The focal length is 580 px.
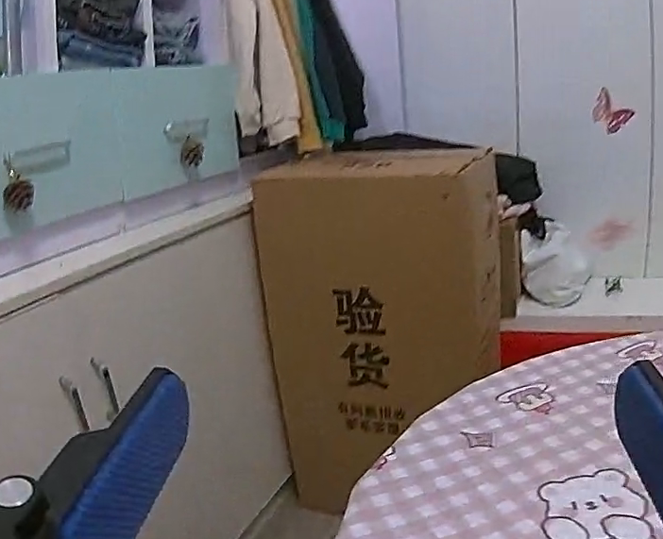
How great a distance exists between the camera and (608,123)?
4.767ft

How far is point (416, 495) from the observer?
383 mm

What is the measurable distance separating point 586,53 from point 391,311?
0.94 meters

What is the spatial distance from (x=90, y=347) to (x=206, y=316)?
11.59 inches

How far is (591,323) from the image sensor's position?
1.34 metres

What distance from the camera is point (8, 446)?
26.41 inches

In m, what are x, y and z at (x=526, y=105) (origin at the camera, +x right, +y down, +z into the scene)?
(0.547, -0.461, 1.533)

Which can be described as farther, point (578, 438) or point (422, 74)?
point (422, 74)

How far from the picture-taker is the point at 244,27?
1.20 meters

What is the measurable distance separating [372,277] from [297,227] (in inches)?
6.84

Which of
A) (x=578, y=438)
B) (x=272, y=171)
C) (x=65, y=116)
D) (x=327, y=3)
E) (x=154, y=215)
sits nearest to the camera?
(x=578, y=438)

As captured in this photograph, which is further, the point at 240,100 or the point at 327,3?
the point at 327,3

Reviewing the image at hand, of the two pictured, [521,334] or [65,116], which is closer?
[65,116]

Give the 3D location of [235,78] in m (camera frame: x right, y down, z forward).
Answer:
(-0.219, -0.416, 1.230)

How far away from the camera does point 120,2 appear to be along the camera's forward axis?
3.151 feet

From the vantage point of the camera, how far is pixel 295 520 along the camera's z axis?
1.33 metres

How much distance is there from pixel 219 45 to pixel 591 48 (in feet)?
3.27

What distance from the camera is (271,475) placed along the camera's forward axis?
1308 mm

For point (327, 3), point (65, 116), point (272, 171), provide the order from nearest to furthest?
point (65, 116)
point (272, 171)
point (327, 3)

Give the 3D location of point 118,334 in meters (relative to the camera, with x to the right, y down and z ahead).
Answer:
(-0.336, 0.106, 0.872)

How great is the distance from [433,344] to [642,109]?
0.93 meters

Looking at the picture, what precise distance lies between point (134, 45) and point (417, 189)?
59.2 centimetres

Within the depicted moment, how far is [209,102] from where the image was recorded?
116.3 centimetres
